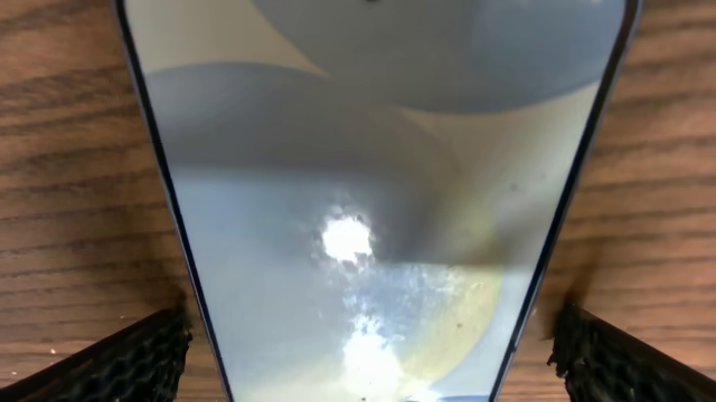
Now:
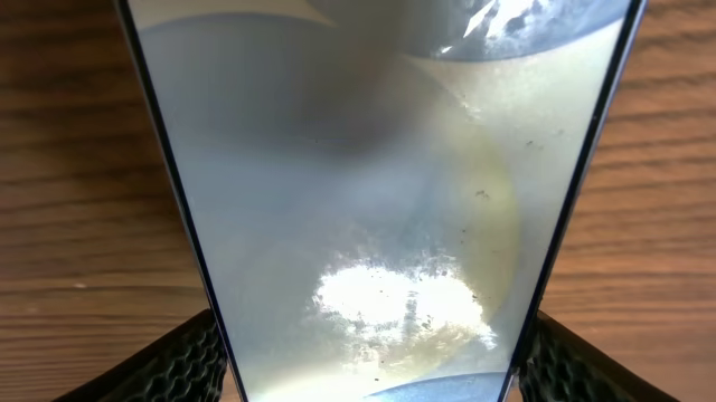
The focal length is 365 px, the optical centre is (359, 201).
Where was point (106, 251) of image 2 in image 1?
[74, 319]
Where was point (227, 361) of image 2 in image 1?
on the gripper
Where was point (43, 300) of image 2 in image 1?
[21, 364]
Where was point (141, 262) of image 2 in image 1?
[106, 331]
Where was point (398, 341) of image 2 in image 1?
out of view
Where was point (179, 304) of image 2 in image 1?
hidden
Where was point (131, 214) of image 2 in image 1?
[92, 284]
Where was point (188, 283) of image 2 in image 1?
hidden
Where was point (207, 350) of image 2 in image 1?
on the gripper
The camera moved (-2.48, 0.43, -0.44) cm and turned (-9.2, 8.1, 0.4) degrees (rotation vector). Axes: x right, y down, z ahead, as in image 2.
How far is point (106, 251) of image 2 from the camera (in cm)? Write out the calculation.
Same point in image 1: (74, 319)
Lens distortion: small
Corrected for the turn = (74, 319) rotated by (9.2, -8.1, -0.4) degrees = (-4, 270)
Parallax in x = -4 − 106 = -110 px
Pixels from centre = -4 − 359 = -363 px
Depth = (focal length × move right − pixels from centre × move ahead) / parallax = (365 × (-2.48) − (-363) × (-0.44)) / (-110) = (-905.2 − 159.72) / (-110) = -1064.92 / (-110) = 9.7 cm
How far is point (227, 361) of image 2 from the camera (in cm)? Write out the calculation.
Same point in image 1: it moves with the camera, so can't triangulate
Depth by eye ≈ 9.4 cm
